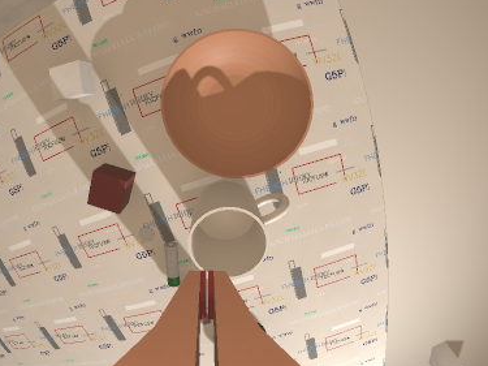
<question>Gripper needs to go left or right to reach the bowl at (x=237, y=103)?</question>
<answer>Right.</answer>
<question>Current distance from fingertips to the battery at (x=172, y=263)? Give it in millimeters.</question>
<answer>304 mm.</answer>
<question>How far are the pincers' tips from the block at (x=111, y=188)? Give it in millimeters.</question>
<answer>265 mm.</answer>
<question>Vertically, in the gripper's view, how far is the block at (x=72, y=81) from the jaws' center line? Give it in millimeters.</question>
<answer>99 mm up.</answer>
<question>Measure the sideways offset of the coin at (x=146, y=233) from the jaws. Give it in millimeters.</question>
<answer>86 mm left.</answer>
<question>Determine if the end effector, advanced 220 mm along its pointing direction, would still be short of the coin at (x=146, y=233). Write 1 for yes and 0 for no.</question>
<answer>1</answer>
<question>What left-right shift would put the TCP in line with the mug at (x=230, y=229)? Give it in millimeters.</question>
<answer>31 mm right.</answer>
